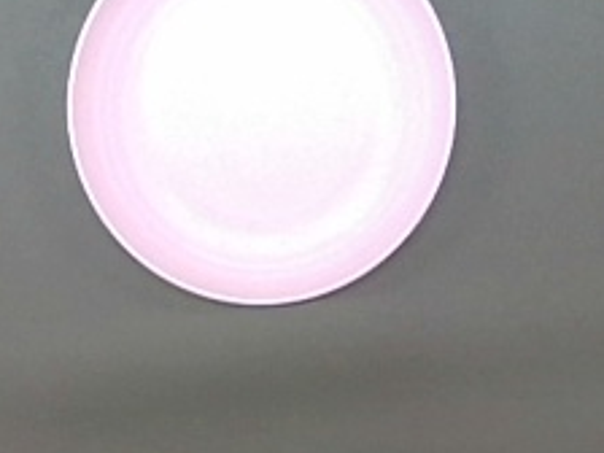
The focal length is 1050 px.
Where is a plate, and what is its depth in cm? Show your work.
Position in the image: (265, 63)
Edge pixels: (68, 103), (454, 103)
Size in pixels = 454 − 68 = 386 px
Physical size ≈ 19.6 cm
Distance = focal length × physical size / size in pixels = 1050 × 19.6 / 386 = 53.3 cm
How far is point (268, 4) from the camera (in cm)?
53.0
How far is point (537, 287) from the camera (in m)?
0.566
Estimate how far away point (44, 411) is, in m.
0.596
